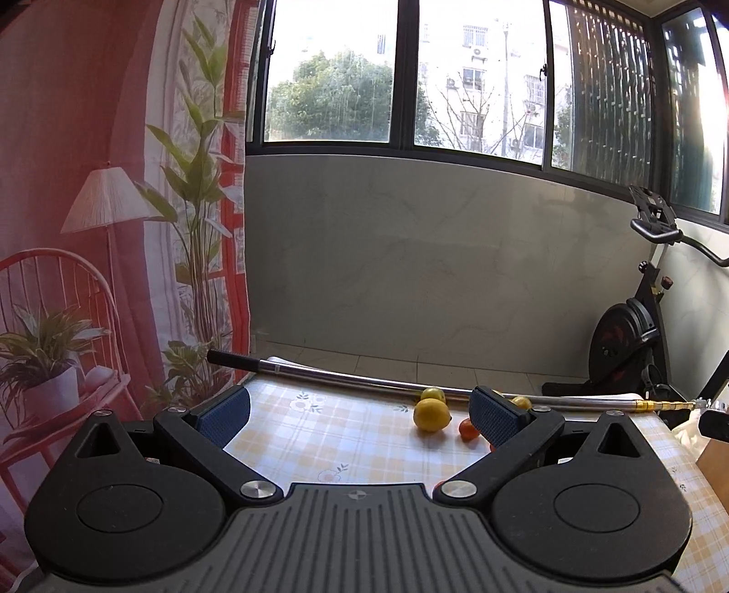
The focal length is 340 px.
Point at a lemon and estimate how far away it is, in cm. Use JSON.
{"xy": [431, 414], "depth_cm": 52.8}
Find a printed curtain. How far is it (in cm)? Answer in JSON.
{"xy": [91, 228], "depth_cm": 51.5}
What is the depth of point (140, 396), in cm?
71.3
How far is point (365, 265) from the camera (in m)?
1.588
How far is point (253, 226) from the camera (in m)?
1.608
